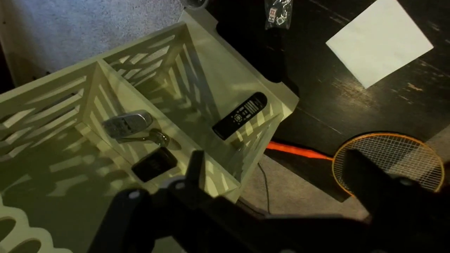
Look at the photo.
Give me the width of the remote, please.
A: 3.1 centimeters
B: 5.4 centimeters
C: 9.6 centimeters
B

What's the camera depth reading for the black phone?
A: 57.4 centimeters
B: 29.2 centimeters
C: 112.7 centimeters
A

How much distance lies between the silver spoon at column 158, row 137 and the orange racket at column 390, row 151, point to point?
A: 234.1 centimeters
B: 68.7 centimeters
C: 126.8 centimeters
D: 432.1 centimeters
B

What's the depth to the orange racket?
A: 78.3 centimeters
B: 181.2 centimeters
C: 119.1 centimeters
A

